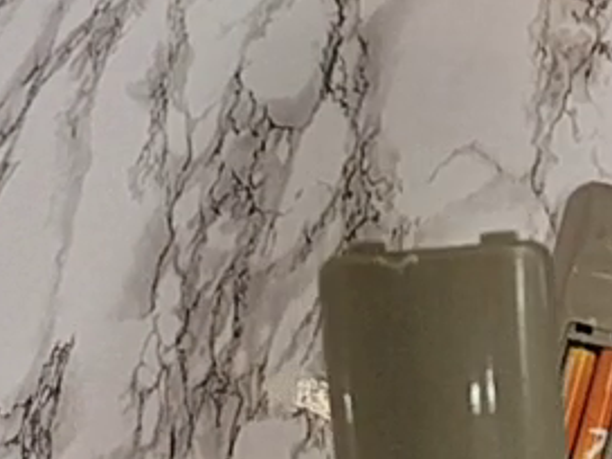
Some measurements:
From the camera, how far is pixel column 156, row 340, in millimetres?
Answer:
~325 mm
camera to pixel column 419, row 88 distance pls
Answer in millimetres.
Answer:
~321 mm
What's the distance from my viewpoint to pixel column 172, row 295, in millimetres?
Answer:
~331 mm
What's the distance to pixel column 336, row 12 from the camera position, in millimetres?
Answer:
~357 mm
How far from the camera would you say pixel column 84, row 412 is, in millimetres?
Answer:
~327 mm
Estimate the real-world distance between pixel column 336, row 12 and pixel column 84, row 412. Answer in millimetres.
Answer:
~220 mm
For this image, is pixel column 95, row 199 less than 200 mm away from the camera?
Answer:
No
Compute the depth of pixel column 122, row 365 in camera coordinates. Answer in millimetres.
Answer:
~328 mm
